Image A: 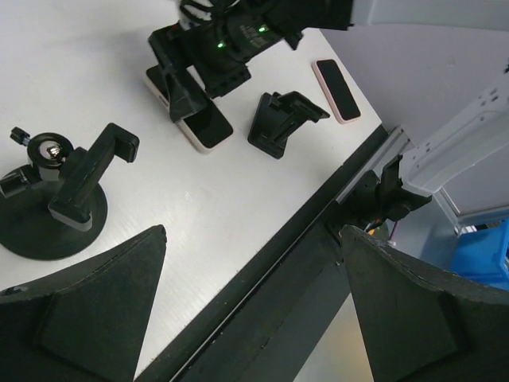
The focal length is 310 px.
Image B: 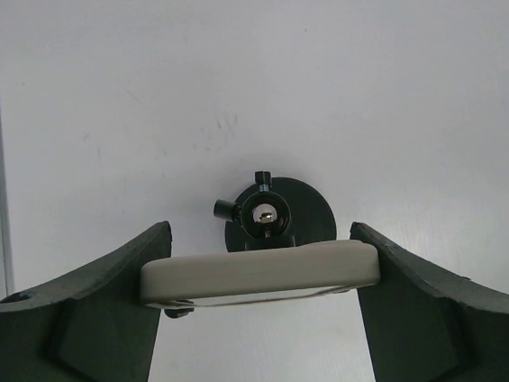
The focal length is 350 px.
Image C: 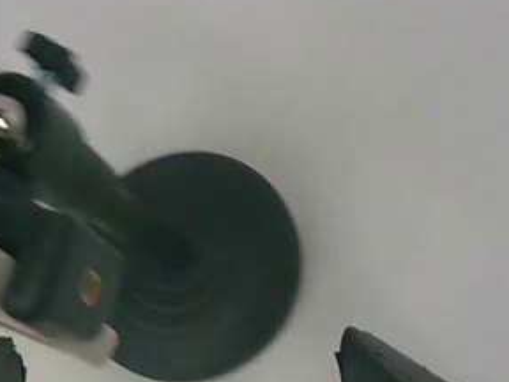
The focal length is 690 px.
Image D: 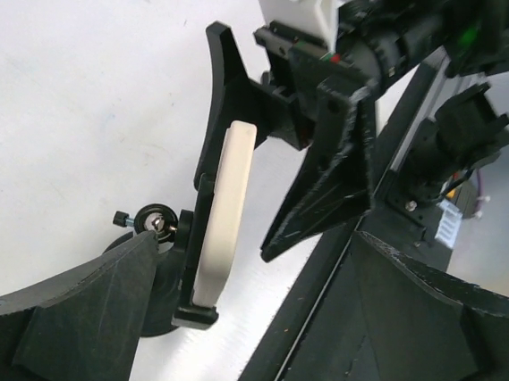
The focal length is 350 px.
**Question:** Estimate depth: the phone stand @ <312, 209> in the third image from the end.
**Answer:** The phone stand @ <312, 209> in the third image from the end appears at a camera distance of 356 mm.

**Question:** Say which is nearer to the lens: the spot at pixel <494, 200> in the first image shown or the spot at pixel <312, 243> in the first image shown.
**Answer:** Weighing the spot at pixel <494, 200> in the first image shown against the spot at pixel <312, 243> in the first image shown for camera distance, the nearer is the spot at pixel <312, 243> in the first image shown.

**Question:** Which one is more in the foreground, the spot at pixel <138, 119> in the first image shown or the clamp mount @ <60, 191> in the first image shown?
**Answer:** In the depth comparison of the spot at pixel <138, 119> in the first image shown and the clamp mount @ <60, 191> in the first image shown, the closer one is the clamp mount @ <60, 191> in the first image shown.

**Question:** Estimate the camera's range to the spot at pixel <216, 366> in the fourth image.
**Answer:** From the lens, the spot at pixel <216, 366> in the fourth image is about 345 mm away.

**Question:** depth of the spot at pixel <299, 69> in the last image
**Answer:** Seen from the camera, the spot at pixel <299, 69> in the last image lies at a depth of 207 mm.

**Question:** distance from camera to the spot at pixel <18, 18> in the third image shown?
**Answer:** Looking through the camera, the spot at pixel <18, 18> in the third image shown is about 406 mm away.

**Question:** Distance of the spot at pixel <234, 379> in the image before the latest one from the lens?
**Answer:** The depth of the spot at pixel <234, 379> in the image before the latest one is 311 mm.

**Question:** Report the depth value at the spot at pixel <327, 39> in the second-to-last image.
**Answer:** The spot at pixel <327, 39> in the second-to-last image sits 368 mm from the camera.

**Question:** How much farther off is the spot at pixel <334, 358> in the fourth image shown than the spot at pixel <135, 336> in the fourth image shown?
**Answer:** The spot at pixel <334, 358> in the fourth image shown is more remote from the camera than the spot at pixel <135, 336> in the fourth image shown by 252 mm.

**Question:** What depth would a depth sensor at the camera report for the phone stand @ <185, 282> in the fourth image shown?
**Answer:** The estimated depth of the phone stand @ <185, 282> in the fourth image shown from the camera is 192 mm.

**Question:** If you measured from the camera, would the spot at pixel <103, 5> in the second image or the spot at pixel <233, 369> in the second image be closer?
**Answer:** Of the spot at pixel <233, 369> in the second image and the spot at pixel <103, 5> in the second image, the one nearer the lens is the spot at pixel <233, 369> in the second image.

